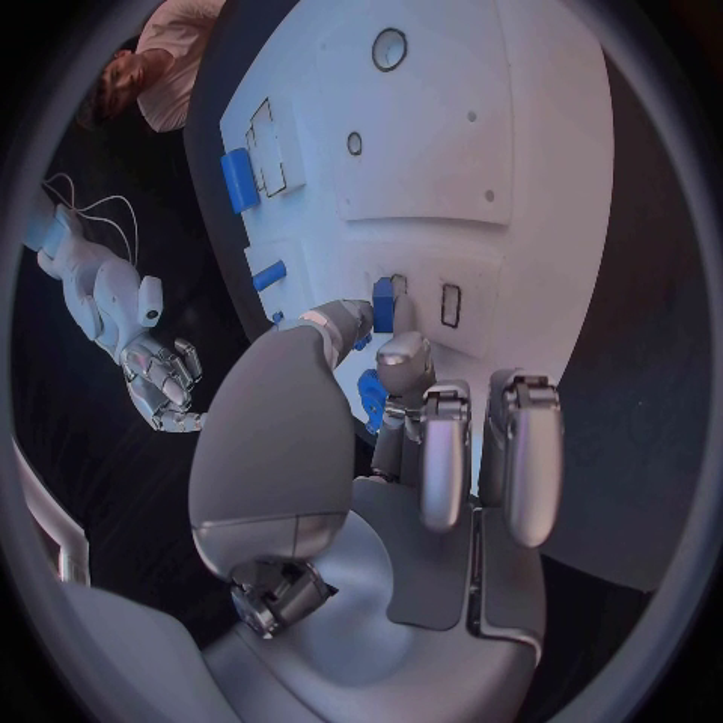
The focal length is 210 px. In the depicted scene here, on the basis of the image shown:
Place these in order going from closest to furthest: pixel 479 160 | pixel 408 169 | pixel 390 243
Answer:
1. pixel 479 160
2. pixel 408 169
3. pixel 390 243

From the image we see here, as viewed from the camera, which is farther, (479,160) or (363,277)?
(363,277)

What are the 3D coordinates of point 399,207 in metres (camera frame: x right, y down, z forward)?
(0.020, -0.071, 0.104)

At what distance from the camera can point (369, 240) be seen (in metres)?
0.135

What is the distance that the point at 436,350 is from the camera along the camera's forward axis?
0.148m

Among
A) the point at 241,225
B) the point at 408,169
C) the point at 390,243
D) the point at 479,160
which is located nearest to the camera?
the point at 479,160

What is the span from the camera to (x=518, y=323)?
0.098 m

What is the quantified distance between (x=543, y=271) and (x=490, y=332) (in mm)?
43

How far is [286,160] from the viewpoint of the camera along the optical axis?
0.125 m

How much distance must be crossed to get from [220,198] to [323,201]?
0.249m

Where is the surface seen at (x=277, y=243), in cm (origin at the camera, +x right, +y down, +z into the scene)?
(-9.3, -10.2, 19.3)

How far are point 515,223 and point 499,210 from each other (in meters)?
0.011

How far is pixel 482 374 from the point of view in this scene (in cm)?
13.1

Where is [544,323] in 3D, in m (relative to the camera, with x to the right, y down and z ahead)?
(0.100, -0.018, 0.088)

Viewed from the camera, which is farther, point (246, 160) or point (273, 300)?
point (273, 300)

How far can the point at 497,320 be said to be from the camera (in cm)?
10.6

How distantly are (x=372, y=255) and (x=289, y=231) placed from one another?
104mm

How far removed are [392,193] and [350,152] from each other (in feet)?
0.122

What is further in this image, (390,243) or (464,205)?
(390,243)

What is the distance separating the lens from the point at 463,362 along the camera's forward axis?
0.138 m

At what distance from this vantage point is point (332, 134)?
0.335 feet

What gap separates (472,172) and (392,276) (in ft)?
0.239

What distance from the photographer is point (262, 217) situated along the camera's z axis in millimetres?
198
